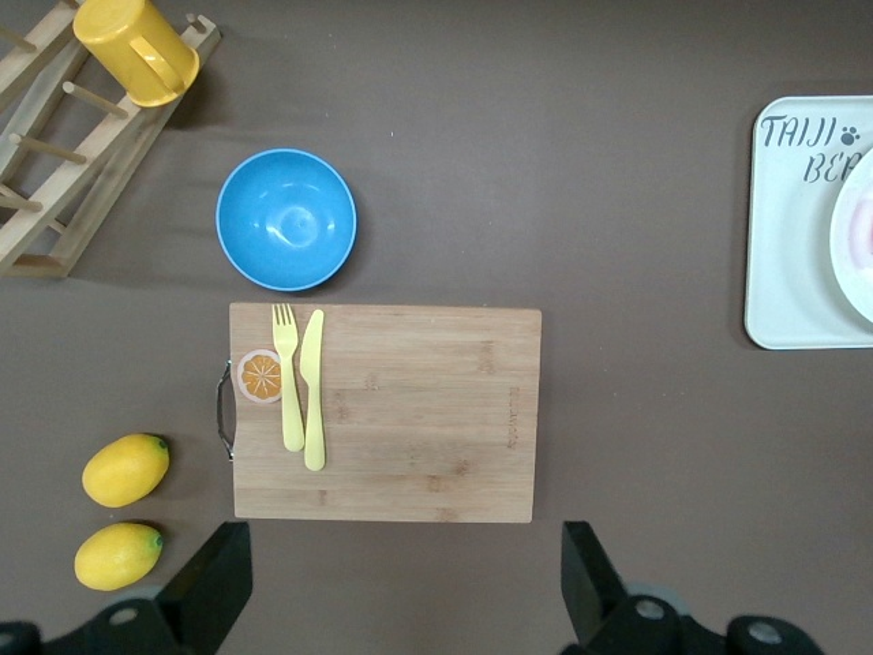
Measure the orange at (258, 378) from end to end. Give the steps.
Physical span ≈ 5.6 cm
Endpoints: (258, 350), (258, 401)
Apparent span = 401 - 350 = 51 px
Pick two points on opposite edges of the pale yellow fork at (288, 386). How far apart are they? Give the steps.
Physical span ≈ 15.8 cm
Endpoints: (283, 303), (292, 450)
Apparent span = √((292 - 283)² + (450 - 303)²) = 147 px
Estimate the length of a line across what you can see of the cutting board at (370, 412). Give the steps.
Physical span ≈ 32.4 cm
Endpoints: (236, 409), (536, 416)
Apparent span = √((536 - 236)² + (416 - 409)²) = 300 px
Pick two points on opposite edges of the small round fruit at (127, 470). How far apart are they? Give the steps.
Physical span ≈ 6.5 cm
Endpoints: (112, 442), (142, 497)
Apparent span = √((142 - 112)² + (497 - 442)²) = 63 px
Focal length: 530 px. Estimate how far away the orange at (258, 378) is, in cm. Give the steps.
Depth = focal length · physical span / apparent span = 530 · 5.6 / 51 = 58.2 cm
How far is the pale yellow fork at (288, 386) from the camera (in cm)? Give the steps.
Depth = focal length · physical span / apparent span = 530 · 15.8 / 147 = 57.0 cm
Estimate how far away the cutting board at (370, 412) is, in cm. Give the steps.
Depth = focal length · physical span / apparent span = 530 · 32.4 / 300 = 57.2 cm
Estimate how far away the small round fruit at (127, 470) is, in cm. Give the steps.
Depth = focal length · physical span / apparent span = 530 · 6.5 / 63 = 54.7 cm
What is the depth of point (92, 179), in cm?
54.1
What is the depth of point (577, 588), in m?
0.13
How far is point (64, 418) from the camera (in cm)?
57.9
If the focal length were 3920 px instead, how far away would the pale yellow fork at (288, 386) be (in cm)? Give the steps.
Depth = focal length · physical span / apparent span = 3920 · 15.8 / 147 = 421.3 cm
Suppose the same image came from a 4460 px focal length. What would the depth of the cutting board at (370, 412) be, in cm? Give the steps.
Depth = focal length · physical span / apparent span = 4460 · 32.4 / 300 = 481.7 cm
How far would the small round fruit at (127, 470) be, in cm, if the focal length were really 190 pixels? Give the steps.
Depth = focal length · physical span / apparent span = 190 · 6.5 / 63 = 19.6 cm
